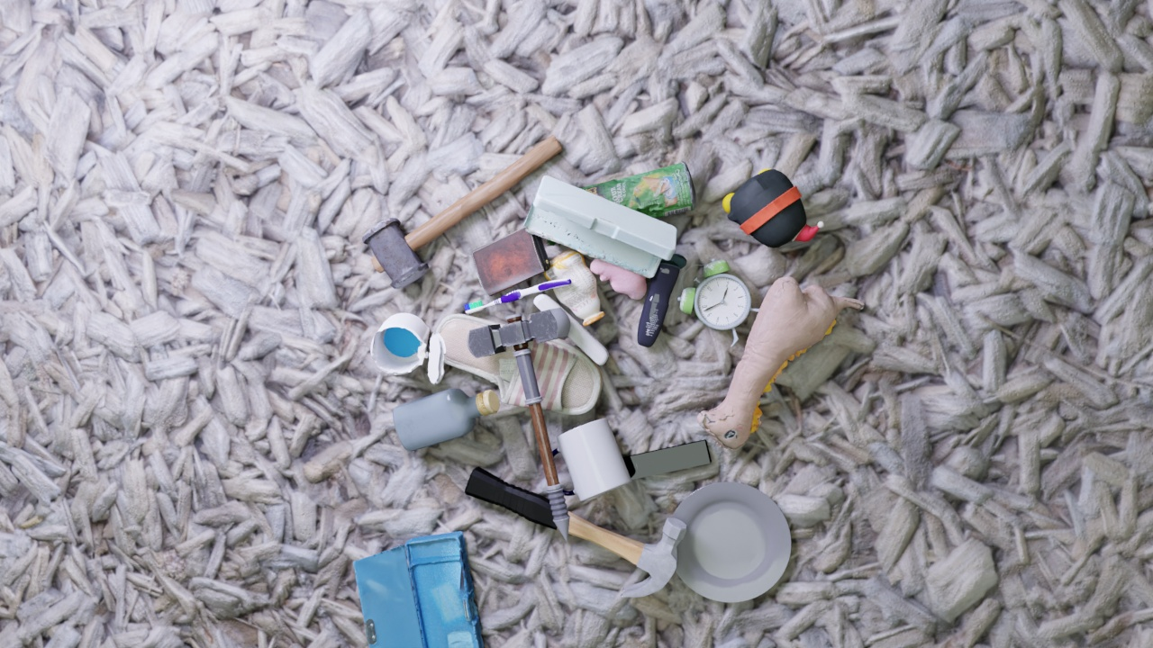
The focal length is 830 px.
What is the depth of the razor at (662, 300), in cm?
118.9
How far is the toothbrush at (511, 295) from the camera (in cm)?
119.5
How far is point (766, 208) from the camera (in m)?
1.091
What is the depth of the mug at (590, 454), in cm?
118.8
